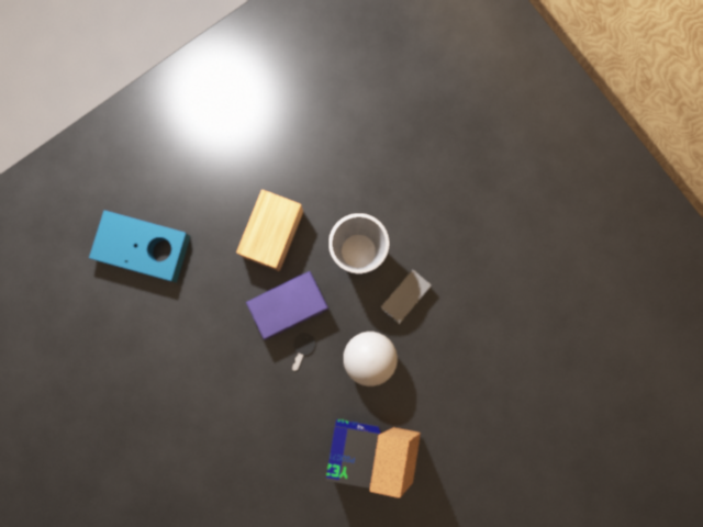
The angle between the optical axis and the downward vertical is 6°.
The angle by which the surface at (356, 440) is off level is 0°.
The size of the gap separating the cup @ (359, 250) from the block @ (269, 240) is 2.2 inches.
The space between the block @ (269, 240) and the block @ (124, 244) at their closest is 2.9 inches.
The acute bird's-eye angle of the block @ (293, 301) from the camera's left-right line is 26°.
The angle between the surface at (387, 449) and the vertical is 78°.
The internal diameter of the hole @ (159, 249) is 1.3 inches.
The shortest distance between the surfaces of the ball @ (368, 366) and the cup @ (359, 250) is 3.0 inches.
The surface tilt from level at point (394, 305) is 0°.
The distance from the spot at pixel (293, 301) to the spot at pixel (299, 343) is 2.4 inches.
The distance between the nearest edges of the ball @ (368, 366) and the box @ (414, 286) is 1.1 inches.
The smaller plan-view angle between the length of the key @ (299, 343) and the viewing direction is 24°.
